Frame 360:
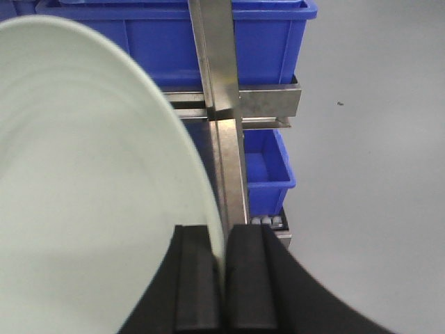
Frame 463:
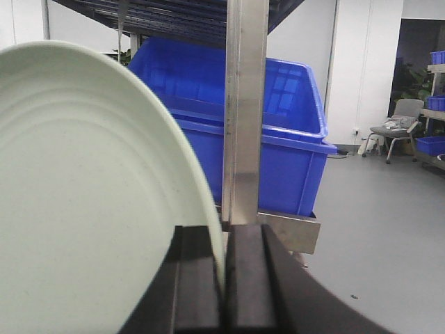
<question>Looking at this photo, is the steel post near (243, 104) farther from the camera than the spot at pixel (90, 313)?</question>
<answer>Yes</answer>
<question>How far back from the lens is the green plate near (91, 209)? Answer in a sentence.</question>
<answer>The green plate near (91, 209) sits 15.7 centimeters from the camera.</answer>
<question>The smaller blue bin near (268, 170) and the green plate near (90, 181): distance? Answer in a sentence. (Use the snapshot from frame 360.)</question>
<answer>The actual distance between the smaller blue bin near (268, 170) and the green plate near (90, 181) is close to 121.0 centimeters.</answer>
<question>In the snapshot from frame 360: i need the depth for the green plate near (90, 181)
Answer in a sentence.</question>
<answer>The distance between the lens and the green plate near (90, 181) is 15.7 centimeters.</answer>
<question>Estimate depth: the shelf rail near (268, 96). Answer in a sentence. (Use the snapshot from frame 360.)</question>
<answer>Seen from the camera, the shelf rail near (268, 96) lies at a depth of 70.8 centimeters.</answer>
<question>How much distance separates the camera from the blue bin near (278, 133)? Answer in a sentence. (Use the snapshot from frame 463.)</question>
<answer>Measured from the camera, the blue bin near (278, 133) is 67.1 centimeters away.</answer>
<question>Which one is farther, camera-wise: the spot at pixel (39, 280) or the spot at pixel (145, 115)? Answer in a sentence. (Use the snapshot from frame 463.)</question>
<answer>For the spot at pixel (39, 280) versus the spot at pixel (145, 115), the deeper object is the spot at pixel (39, 280).</answer>
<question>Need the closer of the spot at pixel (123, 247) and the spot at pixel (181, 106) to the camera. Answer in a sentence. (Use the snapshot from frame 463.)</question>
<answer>Comparing the spot at pixel (123, 247) and the spot at pixel (181, 106), the smaller distance from the camera belongs to the spot at pixel (123, 247).</answer>
